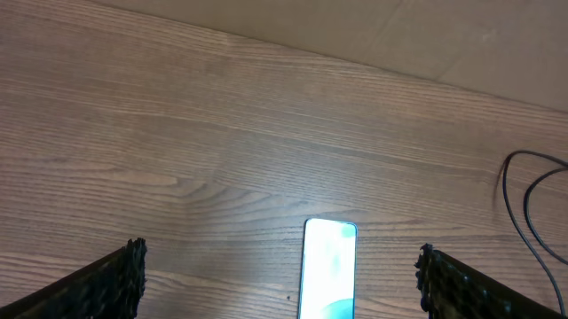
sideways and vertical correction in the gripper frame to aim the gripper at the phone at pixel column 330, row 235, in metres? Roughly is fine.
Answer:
0.06 metres right; 0.20 metres down
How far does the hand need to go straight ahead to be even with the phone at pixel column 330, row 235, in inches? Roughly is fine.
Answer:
10 inches
